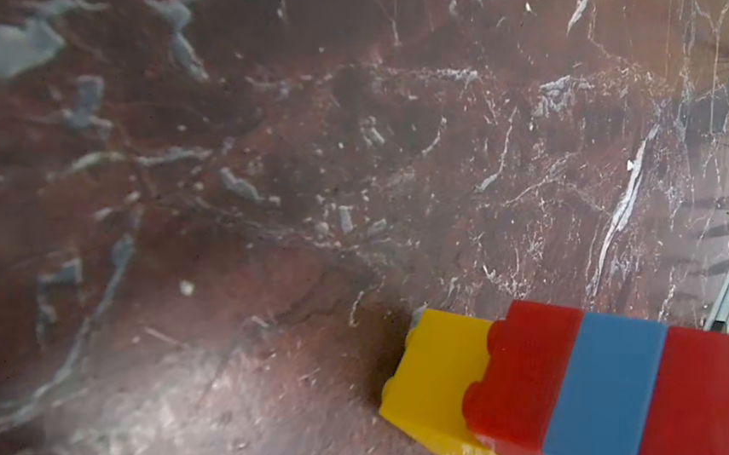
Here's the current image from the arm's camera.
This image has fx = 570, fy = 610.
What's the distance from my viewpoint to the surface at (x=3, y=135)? 105 millimetres
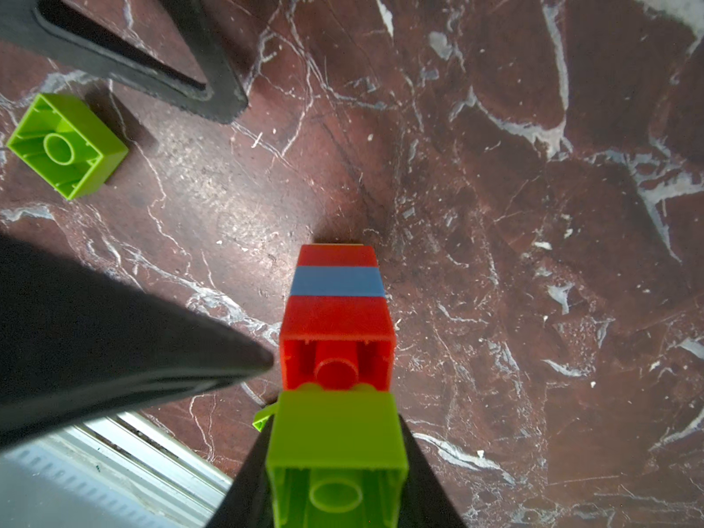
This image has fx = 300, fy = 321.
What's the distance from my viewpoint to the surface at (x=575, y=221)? 177 millimetres
